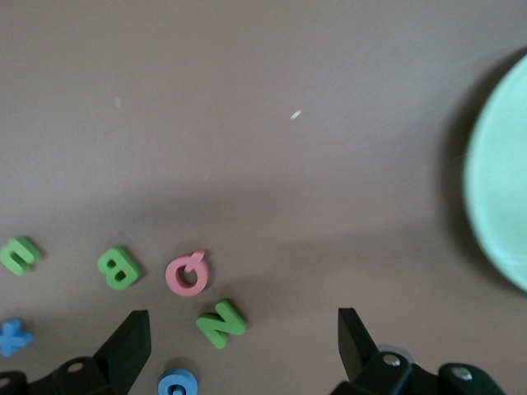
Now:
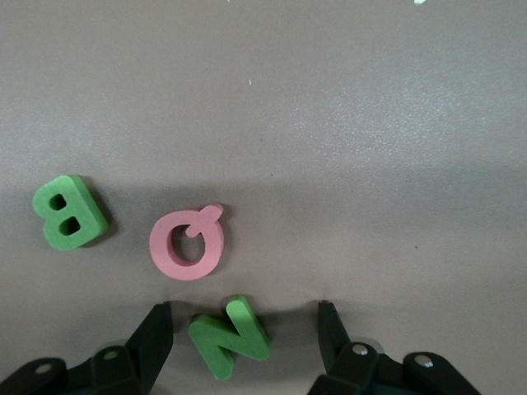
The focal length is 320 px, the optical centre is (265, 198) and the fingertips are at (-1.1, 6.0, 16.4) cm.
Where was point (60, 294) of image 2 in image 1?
[121, 313]
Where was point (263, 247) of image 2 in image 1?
[232, 270]
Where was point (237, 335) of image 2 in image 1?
[224, 322]
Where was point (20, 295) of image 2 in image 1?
[99, 317]
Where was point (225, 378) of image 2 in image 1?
[222, 347]
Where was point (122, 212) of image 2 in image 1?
[147, 262]
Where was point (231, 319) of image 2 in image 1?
[219, 314]
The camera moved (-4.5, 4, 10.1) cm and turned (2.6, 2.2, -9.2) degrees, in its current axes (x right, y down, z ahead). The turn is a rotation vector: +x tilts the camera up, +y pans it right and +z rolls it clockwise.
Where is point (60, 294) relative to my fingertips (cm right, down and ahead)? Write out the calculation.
Match in image 1: (121, 313)
Lens distortion: small
With the camera's turn undone = (121, 313) rotated by (-2.6, -2.2, 9.2) degrees = (85, 305)
Parallax in x = 85 − 60 = 25 px
Pixels from centre = 85 − 265 = -180 px
Depth = (focal length × move right − pixels from centre × move ahead) / parallax = (320 × (-4.5) − (-180) × 10.1) / 25 = (-1440 − (-1818)) / 25 = 378 / 25 = 15.1 cm
Right of the camera ≈ -9.8 cm
Down from the camera ≈ 4.6 cm
Offset = (right, down, depth) − fingertips = (-9.8, 4.6, 15.1) − (-1.1, 6.0, 16.4) = (-8.7, -1.4, -1.3) cm
Between the fingers? no
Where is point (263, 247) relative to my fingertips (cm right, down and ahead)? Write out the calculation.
Match in image 1: (232, 270)
Lens distortion: small
With the camera's turn undone = (232, 270) rotated by (-2.6, -2.2, 9.2) degrees = (207, 278)
Parallax in x = 207 − 263 = -56 px
Pixels from centre = 207 − 265 = -58 px
Depth = (focal length × move right − pixels from centre × move ahead) / parallax = (320 × (-4.5) − (-58) × 10.1) / (-56) = (-1440 − (-585.8)) / (-56) = -854.2 / (-56) = 15.3 cm
Right of the camera = (x − centre x) × depth / focal length = (263 − 265) × 15.3 / 320 = -0.1 cm
Down from the camera = (y − centre y) × depth / focal length = (247 − 198) × 15.3 / 320 = 2.3 cm
Offset = (right, down, depth) − fingertips = (-0.1, 2.3, 15.3) − (-1.1, 6.0, 16.4) = (1.0, -3.7, -1.1) cm
Between the fingers? no
